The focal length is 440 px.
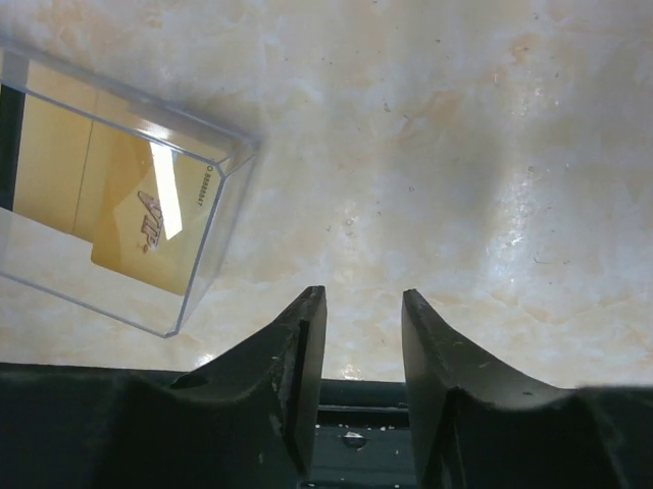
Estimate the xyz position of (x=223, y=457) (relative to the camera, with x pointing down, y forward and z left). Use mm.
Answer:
(30, 64, 14)

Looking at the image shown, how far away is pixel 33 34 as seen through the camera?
23.7 centimetres

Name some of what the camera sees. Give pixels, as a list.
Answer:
- clear box (236,168)

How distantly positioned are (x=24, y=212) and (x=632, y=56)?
339 mm

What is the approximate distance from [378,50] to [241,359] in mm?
183

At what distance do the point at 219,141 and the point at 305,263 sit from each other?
0.086m

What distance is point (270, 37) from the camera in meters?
0.224

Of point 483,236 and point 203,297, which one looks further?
point 203,297

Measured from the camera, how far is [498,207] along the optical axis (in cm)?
24.3

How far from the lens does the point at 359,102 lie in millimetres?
230

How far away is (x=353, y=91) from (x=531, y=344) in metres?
0.192

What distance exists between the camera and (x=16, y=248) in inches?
11.30

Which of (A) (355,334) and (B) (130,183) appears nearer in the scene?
(B) (130,183)

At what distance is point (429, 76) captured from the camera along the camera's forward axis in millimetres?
221

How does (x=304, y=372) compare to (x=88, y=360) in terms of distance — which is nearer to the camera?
(x=304, y=372)

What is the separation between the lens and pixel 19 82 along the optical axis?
0.235 metres

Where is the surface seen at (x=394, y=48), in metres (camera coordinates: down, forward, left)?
(-0.099, 0.218, -0.034)

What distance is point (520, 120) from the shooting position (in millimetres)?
224
